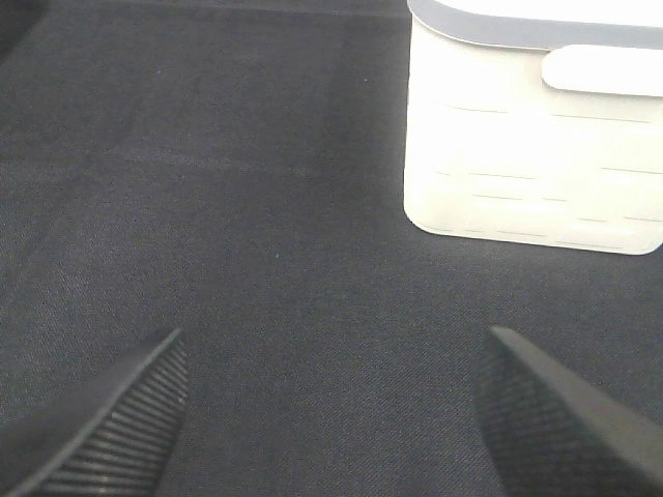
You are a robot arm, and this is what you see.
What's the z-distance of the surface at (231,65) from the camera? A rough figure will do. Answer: It's 593 millimeters away.
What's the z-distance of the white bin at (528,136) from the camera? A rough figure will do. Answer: It's 313 millimeters away.
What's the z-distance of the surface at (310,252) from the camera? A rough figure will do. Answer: It's 428 millimeters away.
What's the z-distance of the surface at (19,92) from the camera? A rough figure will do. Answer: It's 566 millimeters away.
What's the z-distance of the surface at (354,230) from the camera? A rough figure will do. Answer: It's 443 millimeters away.
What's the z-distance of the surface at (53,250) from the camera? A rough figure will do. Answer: It's 428 millimeters away.
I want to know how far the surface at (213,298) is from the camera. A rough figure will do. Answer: The camera is 399 millimeters from the surface at (213,298).
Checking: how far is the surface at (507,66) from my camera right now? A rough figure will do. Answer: It's about 272 millimeters away.
